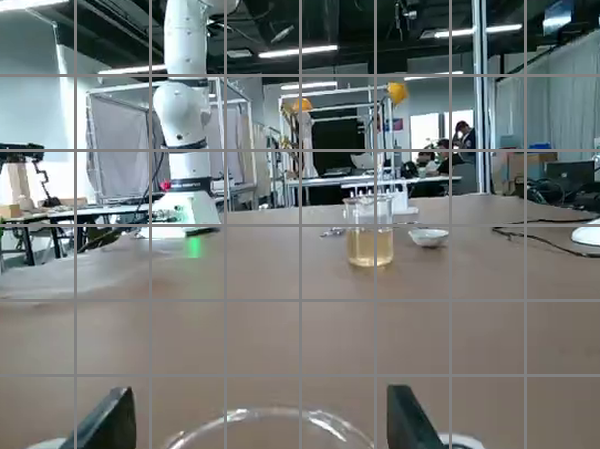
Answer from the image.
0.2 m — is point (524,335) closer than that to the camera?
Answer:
No.
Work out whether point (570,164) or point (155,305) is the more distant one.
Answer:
It's point (570,164).
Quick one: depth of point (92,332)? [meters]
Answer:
Roughly 0.434 m from the viewpoint.
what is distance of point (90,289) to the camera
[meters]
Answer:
I'd estimate 0.622 m.
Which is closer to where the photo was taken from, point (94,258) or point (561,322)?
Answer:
Point (561,322) sits closer.
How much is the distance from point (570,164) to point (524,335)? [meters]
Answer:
About 1.400 m.
